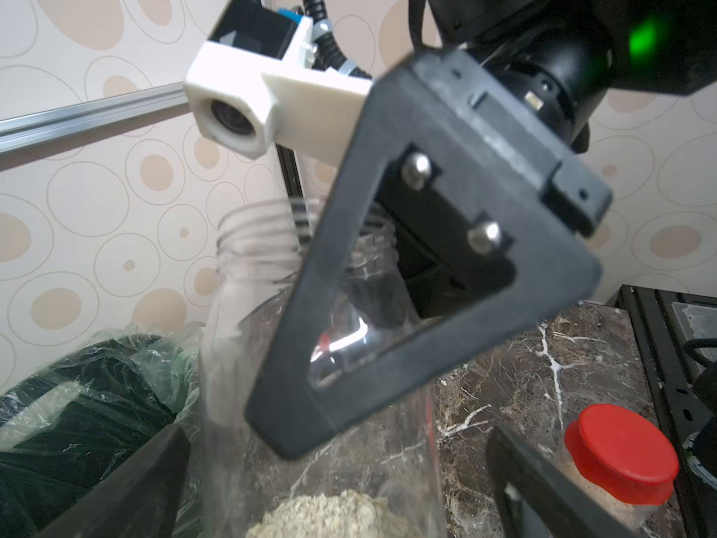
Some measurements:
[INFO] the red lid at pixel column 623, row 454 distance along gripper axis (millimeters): 95
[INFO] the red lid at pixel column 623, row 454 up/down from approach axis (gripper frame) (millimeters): 154 down
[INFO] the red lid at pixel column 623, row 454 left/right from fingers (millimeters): 239 right
